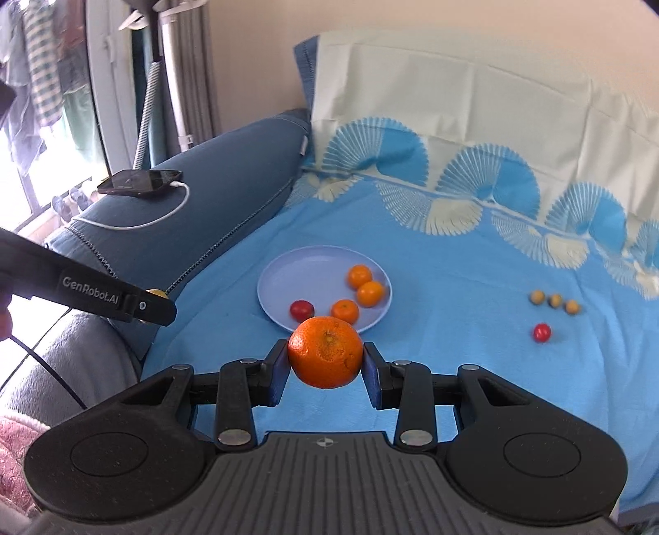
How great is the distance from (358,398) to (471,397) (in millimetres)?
279

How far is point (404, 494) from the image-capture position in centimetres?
4.1

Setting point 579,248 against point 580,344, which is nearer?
point 580,344

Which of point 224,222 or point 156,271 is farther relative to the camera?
point 224,222

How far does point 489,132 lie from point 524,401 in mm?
713

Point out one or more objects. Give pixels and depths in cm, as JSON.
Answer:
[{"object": "plate", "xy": [288, 268], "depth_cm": 48.9}]

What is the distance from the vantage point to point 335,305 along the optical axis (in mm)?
407

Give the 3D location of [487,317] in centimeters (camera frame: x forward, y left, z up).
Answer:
(42.2, -24.5, -6.4)

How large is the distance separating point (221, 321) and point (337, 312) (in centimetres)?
16.1

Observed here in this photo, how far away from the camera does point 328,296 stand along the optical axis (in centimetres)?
44.9

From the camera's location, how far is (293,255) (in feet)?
1.637

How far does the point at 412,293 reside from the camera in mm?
467

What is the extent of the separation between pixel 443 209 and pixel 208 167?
0.483 metres

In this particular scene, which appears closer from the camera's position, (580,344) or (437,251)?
(580,344)

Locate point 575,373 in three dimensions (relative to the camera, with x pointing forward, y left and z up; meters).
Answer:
(0.323, -0.362, -0.142)

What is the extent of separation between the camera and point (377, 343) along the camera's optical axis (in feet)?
1.283

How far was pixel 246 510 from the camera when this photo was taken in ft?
0.123

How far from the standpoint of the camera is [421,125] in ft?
2.063
